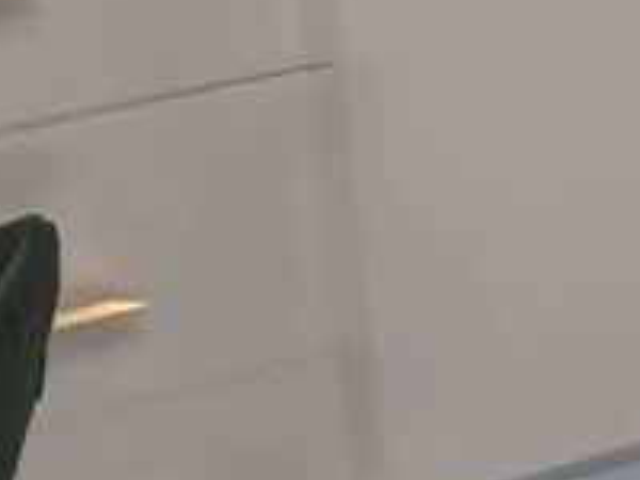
In this picture, how far from the camera is the point at <596, 110>? Answer in cm.
=> ~63.1 cm
The point at <318, 24> is less than 30 cm from camera, true?
=> no
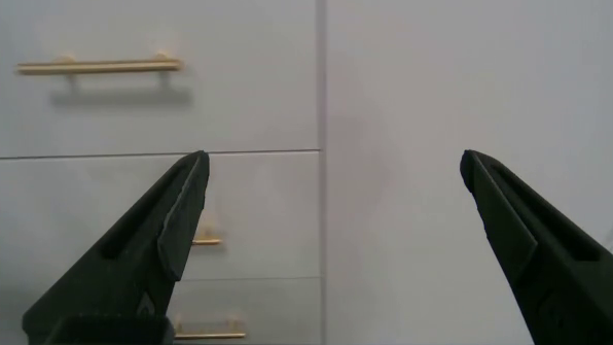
In this picture, how far from the camera is the point at <227, 213>? Answer in cm.
=> ~43.4 cm
The point at <112, 176> is less than 90 cm from camera, true?
=> yes
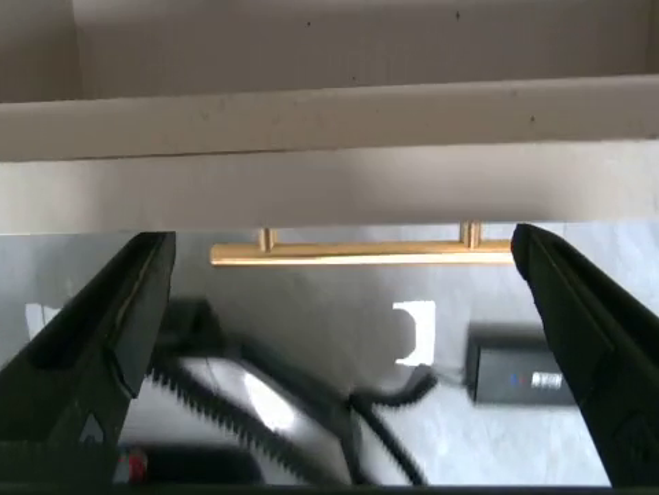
In this picture, how far from the camera is the point at <194, 354>? Answer in cm.
=> ~45.1 cm
The point at <166, 360> is less than 35 cm from camera, true?
=> no
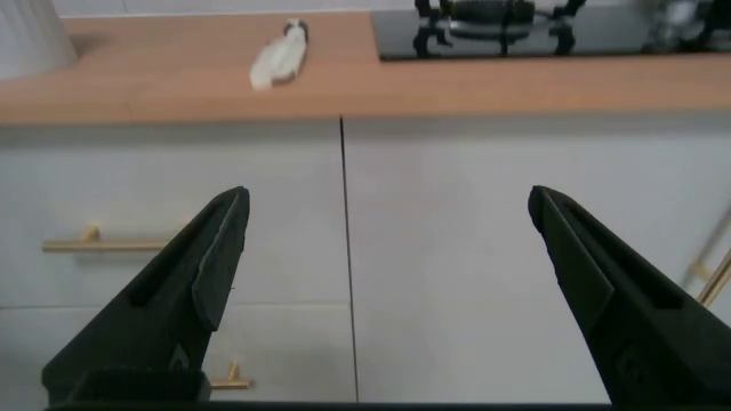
In this picture, how far from the camera is the point at <515, 262>? Answer in cm.
=> ~40.1 cm
The point at <106, 266> is less than 20 cm from camera, true?
=> no
